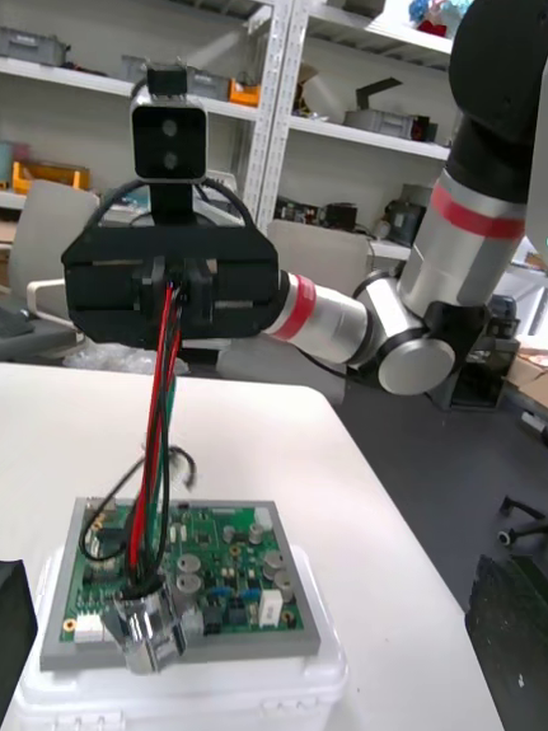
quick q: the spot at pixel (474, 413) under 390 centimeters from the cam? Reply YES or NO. YES
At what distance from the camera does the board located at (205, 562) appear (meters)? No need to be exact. 0.42 meters
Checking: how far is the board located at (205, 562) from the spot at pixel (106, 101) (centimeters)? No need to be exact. 274 centimeters
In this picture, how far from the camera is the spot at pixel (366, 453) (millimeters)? 2336 millimeters
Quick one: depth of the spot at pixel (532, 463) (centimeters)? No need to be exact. 253 centimeters
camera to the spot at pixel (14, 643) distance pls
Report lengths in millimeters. 96 millimeters
